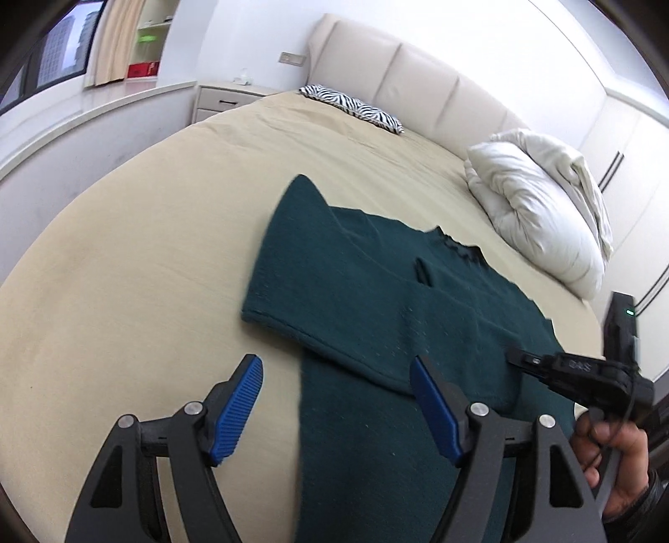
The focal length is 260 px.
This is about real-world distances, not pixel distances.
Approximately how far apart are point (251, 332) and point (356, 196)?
0.897 feet

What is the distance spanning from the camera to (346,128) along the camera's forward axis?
0.683 m

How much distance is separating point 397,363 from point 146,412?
0.538ft

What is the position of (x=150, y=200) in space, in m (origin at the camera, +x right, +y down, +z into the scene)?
(-0.192, -0.091, 0.204)

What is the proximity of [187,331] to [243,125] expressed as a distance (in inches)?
19.48

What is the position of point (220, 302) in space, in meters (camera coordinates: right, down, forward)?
(-0.080, 0.010, 0.166)

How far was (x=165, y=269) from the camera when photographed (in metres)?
0.164

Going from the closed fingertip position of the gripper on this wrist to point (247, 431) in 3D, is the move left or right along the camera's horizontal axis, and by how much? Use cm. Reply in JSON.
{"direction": "left", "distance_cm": 4.8}

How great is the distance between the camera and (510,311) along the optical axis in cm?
31.0

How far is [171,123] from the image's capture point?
1048mm

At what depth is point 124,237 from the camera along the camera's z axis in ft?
0.540

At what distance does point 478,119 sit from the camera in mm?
1253

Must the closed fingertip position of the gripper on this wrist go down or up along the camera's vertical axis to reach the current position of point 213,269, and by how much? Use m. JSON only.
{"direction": "up", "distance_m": 0.049}

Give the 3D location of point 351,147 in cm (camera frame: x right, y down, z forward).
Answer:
(4.2, -35.0, 56.4)

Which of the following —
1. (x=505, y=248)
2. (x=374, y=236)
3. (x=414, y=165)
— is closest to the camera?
(x=374, y=236)

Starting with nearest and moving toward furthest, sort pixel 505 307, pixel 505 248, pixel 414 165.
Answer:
pixel 505 307 < pixel 505 248 < pixel 414 165

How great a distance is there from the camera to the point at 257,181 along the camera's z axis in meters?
0.292

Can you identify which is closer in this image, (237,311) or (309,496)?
(309,496)

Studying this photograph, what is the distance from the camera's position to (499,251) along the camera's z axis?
1.618 ft

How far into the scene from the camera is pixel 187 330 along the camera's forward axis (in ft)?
0.470

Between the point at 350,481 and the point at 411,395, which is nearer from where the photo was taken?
the point at 350,481

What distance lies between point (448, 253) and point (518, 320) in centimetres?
14.8

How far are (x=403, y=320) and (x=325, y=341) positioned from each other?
0.071 meters

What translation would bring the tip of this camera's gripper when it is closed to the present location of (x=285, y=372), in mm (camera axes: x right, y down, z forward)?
(-31, 18, 22)

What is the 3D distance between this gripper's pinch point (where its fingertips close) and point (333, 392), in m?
0.034

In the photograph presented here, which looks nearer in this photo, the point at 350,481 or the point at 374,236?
the point at 350,481

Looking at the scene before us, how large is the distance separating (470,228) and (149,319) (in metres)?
0.579
